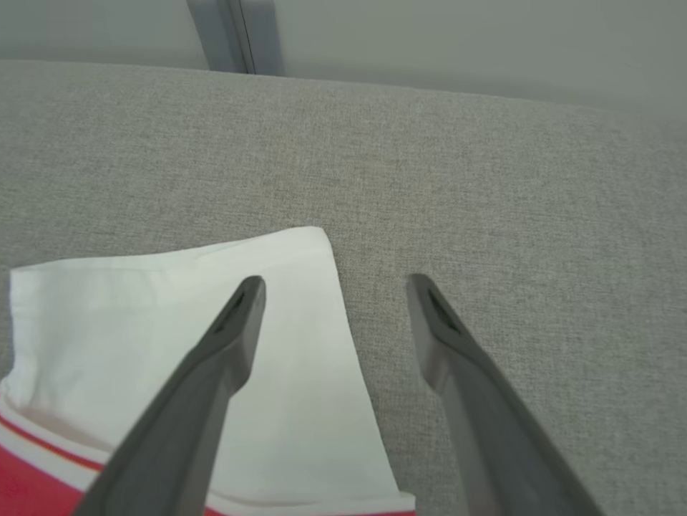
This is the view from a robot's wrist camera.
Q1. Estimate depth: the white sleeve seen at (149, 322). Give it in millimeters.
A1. 145 mm

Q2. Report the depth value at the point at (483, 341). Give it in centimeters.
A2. 15.9 cm

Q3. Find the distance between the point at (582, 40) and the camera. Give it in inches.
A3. 16.6 in

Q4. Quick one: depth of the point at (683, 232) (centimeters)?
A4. 19.2 cm

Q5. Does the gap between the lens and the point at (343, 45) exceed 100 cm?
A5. No

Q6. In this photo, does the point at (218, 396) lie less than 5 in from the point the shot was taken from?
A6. Yes

